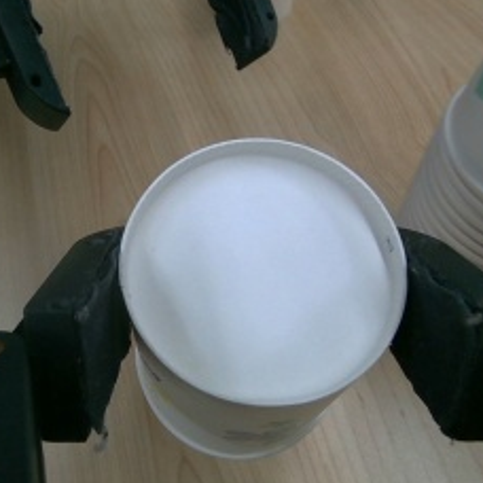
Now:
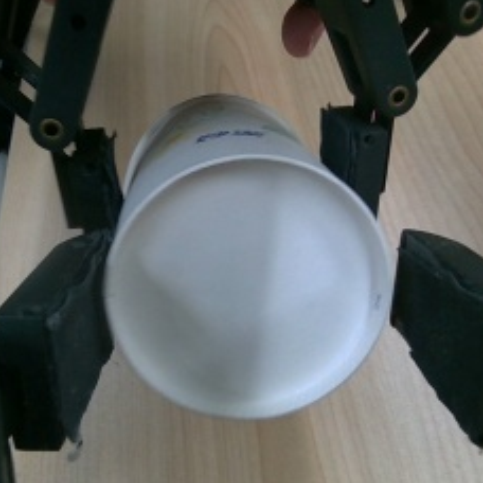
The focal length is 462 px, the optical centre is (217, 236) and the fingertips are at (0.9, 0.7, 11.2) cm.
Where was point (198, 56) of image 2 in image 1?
[68, 86]
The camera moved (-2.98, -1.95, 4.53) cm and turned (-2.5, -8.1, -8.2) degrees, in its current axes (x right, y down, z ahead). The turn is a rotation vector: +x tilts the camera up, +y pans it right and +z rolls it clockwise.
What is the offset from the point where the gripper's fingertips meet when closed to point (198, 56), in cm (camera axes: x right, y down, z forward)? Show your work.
Match in image 1: (68, 86)
Lens distortion: small
Without the rotation = (68, 86) rotated by (2.5, 8.1, 8.2) degrees = (159, 54)
Disparity in x = 159 - 198 = -39 px
Pixels from centre = 159 - 217 = -58 px
Depth = (focal length · move right - pixels from centre · move ahead) / disparity = (462 · (-2.98) - (-58) · 4.53) / (-39) = (-1376.76 - (-262.74)) / (-39) = -1114.02 / (-39) = 28.6 cm
Right of the camera = (x - centre x) · depth / focal length = (198 - 217) · 28.6 / 462 = -1.2 cm
Down from the camera = (y - centre y) · depth / focal length = (56 - 236) · 28.6 / 462 = -11.1 cm
From the fingertips = (right, down, depth) - fingertips = (-1.2, -11.1, 28.6) - (0.9, 0.7, 11.2) = (-2.1, -11.8, 17.4) cm
Between the fingers? no
